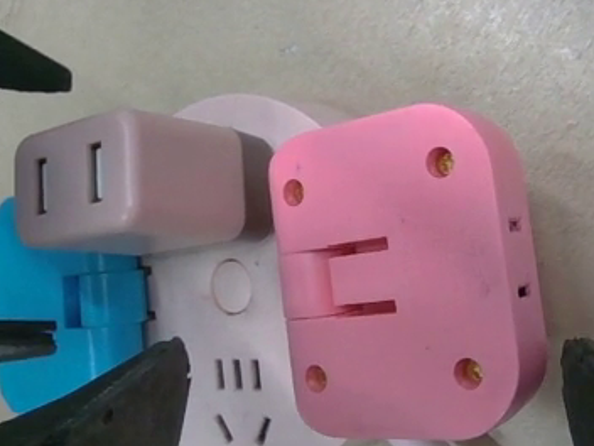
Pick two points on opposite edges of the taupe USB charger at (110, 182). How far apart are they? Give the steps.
True span ≈ 4.9 cm
Opposite edges: (16, 182), (245, 182)
Apparent span = 245 - 16 = 229 px
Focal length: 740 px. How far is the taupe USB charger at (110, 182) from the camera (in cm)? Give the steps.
Depth = focal length × true span / apparent span = 740 × 4.9 / 229 = 15.8 cm
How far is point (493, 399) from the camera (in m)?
0.134
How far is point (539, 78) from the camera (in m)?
0.176
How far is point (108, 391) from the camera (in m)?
0.104
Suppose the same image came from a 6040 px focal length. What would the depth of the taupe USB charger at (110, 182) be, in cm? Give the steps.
Depth = focal length × true span / apparent span = 6040 × 4.9 / 229 = 129.2 cm
